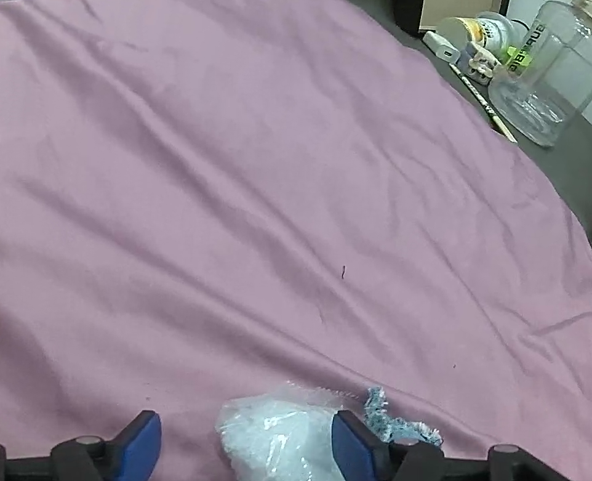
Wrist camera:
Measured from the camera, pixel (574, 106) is 18 in away.
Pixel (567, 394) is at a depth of 10 in.
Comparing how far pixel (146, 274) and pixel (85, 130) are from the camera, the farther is pixel (85, 130).
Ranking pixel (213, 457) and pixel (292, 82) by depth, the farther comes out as pixel (292, 82).
